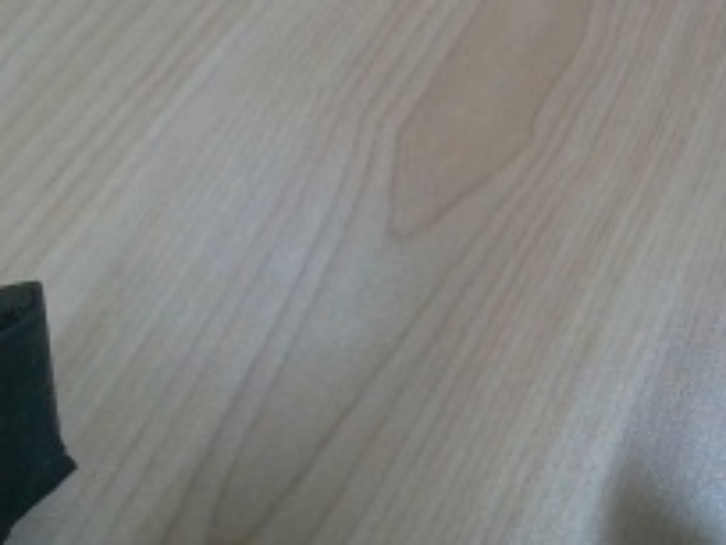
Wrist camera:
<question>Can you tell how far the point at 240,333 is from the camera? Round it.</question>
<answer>Approx. 13 cm</answer>
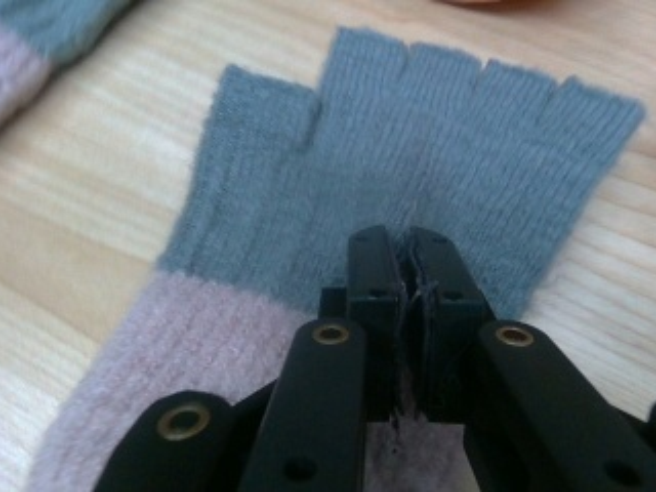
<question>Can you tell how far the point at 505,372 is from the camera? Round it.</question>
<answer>Approx. 6 cm</answer>
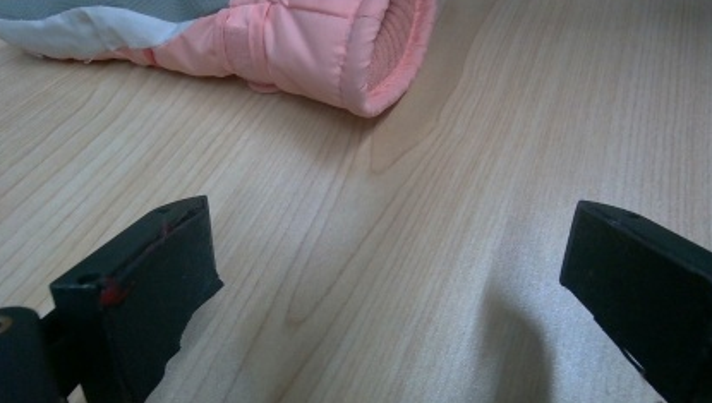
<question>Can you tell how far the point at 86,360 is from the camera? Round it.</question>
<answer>Approx. 6 cm</answer>
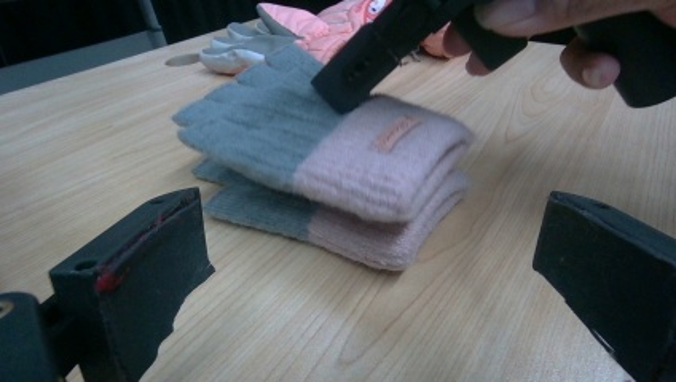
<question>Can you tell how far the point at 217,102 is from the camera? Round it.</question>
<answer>Approx. 20 cm</answer>
